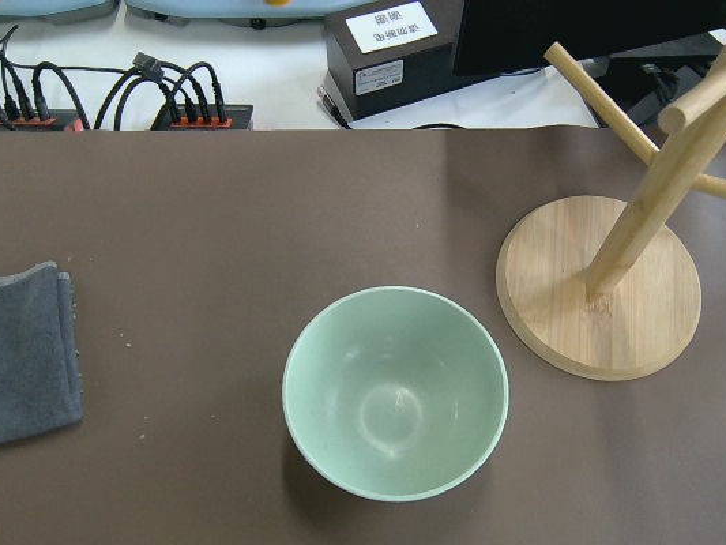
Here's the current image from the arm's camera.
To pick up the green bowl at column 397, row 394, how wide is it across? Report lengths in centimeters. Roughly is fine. Just about 13 cm.
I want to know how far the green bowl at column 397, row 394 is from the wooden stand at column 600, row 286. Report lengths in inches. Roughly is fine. Roughly 6 in.
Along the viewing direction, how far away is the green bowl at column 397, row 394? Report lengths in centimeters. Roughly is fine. That's 42 cm.
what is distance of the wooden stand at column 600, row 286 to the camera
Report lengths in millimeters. Depth: 444 mm.
